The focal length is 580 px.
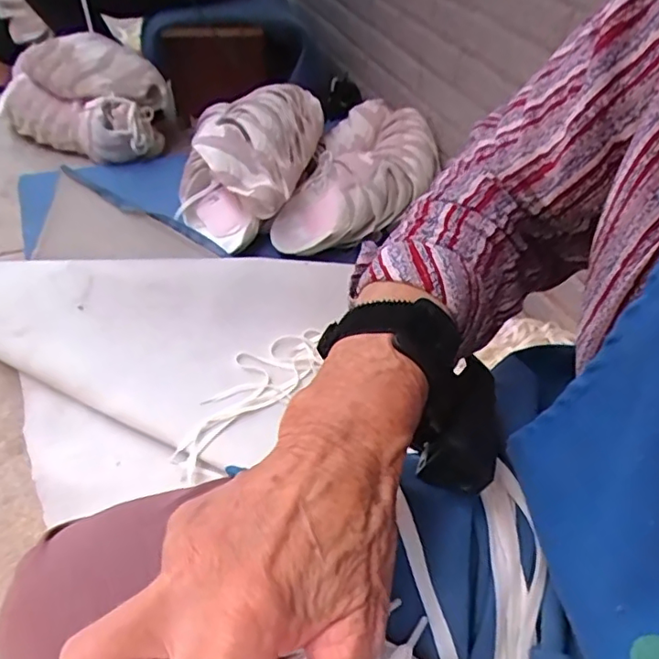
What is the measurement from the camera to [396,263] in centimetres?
28.9

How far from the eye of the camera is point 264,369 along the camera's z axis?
2.906 feet

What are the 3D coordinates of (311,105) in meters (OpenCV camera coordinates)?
(-0.038, -0.474, 1.223)

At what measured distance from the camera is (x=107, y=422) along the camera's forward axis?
0.85 m

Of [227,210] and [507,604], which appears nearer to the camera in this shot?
[507,604]

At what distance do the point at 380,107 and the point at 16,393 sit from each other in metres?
0.92

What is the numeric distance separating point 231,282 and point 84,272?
245 millimetres

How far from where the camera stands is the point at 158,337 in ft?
2.99

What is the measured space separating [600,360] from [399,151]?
954mm

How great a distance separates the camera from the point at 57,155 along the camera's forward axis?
1593mm

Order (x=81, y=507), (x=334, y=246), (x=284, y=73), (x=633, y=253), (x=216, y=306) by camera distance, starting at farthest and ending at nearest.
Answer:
1. (x=284, y=73)
2. (x=334, y=246)
3. (x=216, y=306)
4. (x=81, y=507)
5. (x=633, y=253)

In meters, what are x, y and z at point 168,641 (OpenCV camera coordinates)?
(-0.050, 0.097, 0.180)

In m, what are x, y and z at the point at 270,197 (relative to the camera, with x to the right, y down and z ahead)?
(-0.111, -0.248, 1.084)

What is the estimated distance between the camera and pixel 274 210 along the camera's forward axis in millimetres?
1126

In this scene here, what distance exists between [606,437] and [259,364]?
690 mm

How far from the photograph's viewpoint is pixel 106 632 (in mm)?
180

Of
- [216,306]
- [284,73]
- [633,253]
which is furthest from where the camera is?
[284,73]

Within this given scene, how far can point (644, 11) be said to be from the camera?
235 millimetres

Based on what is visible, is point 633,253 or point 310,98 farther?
point 310,98

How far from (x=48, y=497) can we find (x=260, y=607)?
694mm

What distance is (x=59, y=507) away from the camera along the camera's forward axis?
2.468ft

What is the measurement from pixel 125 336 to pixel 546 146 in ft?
2.50
